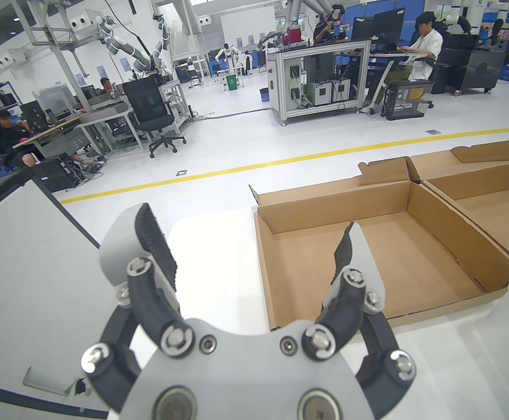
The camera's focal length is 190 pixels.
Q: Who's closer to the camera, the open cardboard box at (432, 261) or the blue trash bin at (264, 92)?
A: the open cardboard box
